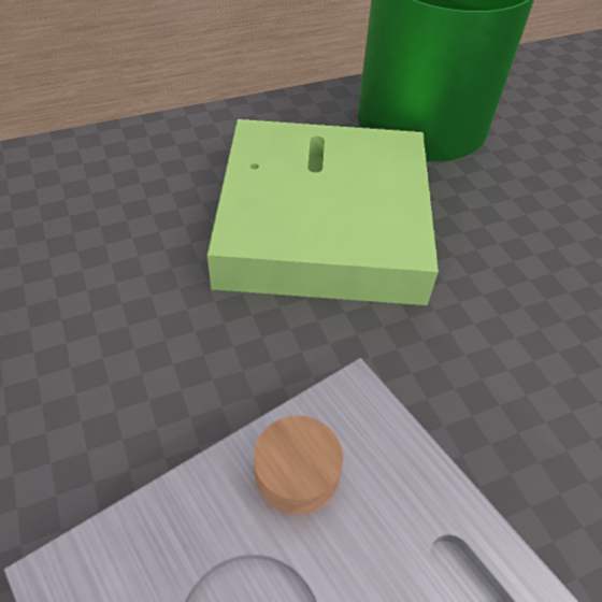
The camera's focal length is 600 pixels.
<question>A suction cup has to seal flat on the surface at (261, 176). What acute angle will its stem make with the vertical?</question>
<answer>0°</answer>
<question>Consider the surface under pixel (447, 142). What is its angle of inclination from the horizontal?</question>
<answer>89°</answer>
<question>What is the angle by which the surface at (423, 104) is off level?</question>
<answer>89°</answer>
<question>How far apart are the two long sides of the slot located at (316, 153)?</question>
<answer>0.9 centimetres</answer>
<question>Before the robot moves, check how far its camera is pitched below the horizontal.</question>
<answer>51°</answer>
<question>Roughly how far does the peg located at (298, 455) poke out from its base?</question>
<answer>1.4 centimetres</answer>
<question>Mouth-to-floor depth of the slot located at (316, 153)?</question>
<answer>1.4 centimetres</answer>
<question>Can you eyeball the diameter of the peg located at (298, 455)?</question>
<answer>3.1 centimetres</answer>
